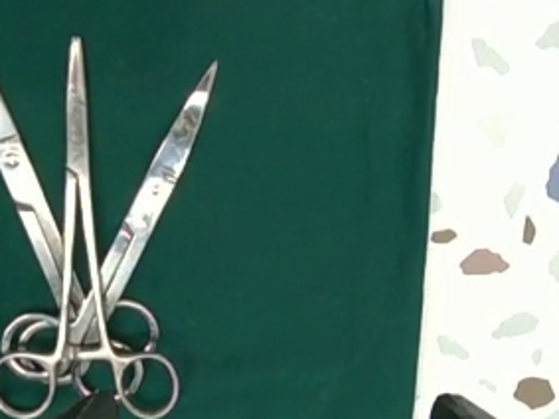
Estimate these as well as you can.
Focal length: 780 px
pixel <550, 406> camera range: 34.7cm
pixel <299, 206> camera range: 29.3cm
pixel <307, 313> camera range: 30.7cm
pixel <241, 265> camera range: 29.6cm
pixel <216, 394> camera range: 31.1cm
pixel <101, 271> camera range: 28.5cm
